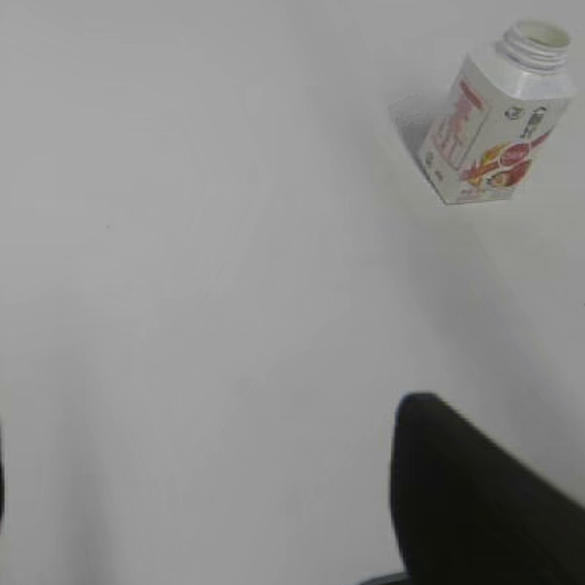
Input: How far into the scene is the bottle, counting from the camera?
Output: 41.9 cm
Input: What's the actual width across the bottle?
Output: 6.2 cm
